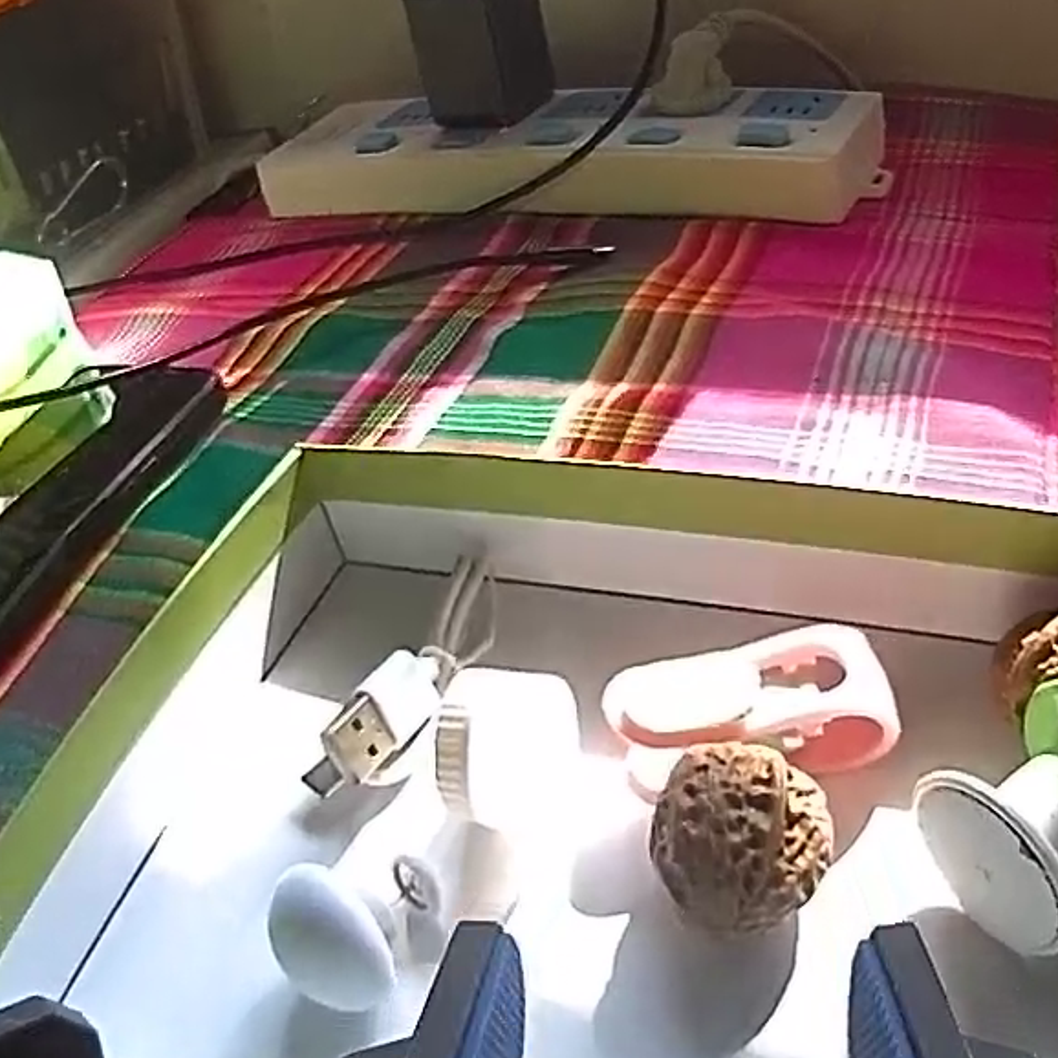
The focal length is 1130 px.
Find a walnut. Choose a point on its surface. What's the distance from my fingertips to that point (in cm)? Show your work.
Where the fingertips would meet: at (682, 982), depth ≈ 12.9 cm
Walnut: at (738, 819), depth ≈ 16.9 cm
Forward = object depth - fingertip depth = 16.9 - 12.9 = 4.0 cm
Right of the fingertips ≈ 0.9 cm
Down from the fingertips ≈ -1.4 cm
Distance = sqrt(forward^2 + right^2 + down^2) = sqrt(4.0^2 + 0.9^2 + (-1.4)^2) = 4.3 cm
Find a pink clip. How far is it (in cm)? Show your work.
Location: (809, 687)
Edges: (630, 743), (889, 685)
Size in the image = sqrt((889 - 630)^2 + (743 - 685)^2) = 265 px
Physical size ≈ 4.5 cm
Distance = focal length * physical size / size in the image = 1130 * 4.5 / 265 = 19.2 cm
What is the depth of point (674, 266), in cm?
34.6
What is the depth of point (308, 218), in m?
0.432
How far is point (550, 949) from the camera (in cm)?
18.6
